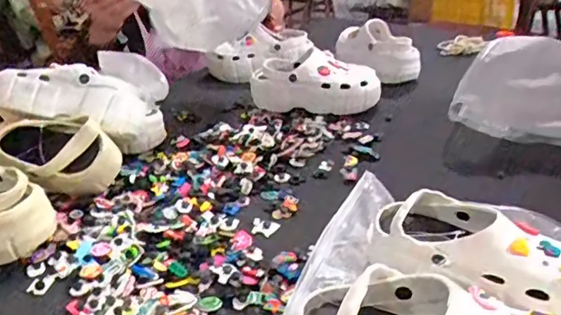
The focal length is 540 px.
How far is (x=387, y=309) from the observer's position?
0.493 m

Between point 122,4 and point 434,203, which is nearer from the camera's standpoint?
point 434,203

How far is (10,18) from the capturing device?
2.587 meters

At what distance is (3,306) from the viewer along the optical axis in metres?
0.611

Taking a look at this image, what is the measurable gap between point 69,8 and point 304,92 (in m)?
0.613

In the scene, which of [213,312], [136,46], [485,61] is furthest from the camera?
[136,46]

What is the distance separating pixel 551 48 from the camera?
2.831 feet

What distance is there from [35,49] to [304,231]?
231.3 centimetres

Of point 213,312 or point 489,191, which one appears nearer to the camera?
point 213,312

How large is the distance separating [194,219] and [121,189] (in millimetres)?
141

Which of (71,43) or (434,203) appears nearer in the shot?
(434,203)

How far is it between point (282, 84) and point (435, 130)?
0.975 feet

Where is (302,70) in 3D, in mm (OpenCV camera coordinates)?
(41, -163, 1011)

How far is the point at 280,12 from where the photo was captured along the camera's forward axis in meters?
1.287

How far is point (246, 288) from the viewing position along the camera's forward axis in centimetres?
61.2

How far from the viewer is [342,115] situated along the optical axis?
102.7 centimetres

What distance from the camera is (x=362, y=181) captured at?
2.375 ft

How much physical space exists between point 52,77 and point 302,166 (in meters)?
0.405

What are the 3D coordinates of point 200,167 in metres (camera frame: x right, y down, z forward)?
(-0.125, 0.015, 0.835)

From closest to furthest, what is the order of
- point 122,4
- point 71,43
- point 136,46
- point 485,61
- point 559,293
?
point 559,293
point 485,61
point 122,4
point 71,43
point 136,46

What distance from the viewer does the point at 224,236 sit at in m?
0.699

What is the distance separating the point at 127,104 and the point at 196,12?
0.810 feet

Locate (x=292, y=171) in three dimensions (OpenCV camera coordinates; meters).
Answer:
(0.019, 0.023, 0.856)
